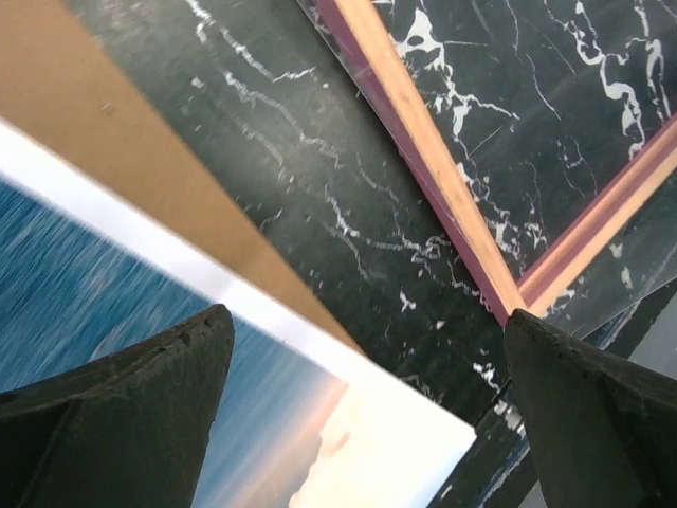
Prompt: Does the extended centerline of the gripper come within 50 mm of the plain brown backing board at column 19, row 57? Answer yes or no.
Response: no

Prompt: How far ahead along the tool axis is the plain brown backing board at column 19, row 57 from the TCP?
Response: about 2.8 in

